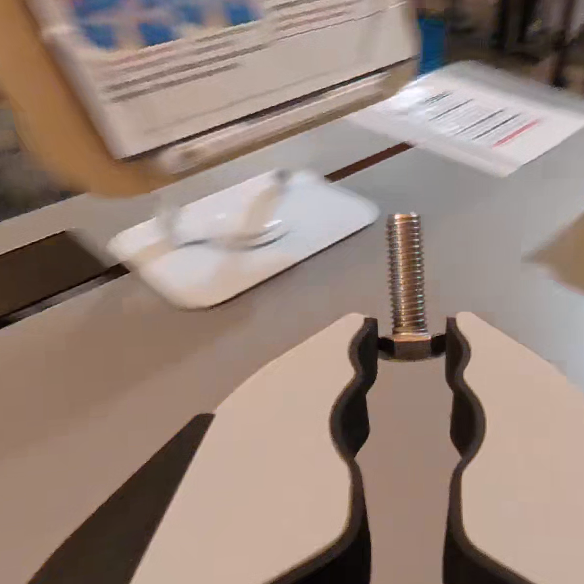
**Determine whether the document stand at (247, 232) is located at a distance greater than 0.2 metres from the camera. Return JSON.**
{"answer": true}

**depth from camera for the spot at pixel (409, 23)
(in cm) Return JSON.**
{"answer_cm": 51.4}

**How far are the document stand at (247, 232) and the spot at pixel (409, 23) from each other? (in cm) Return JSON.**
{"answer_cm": 24.4}

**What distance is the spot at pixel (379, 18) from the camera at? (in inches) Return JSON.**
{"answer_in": 19.5}

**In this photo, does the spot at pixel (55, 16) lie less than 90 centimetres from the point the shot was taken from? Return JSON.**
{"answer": true}

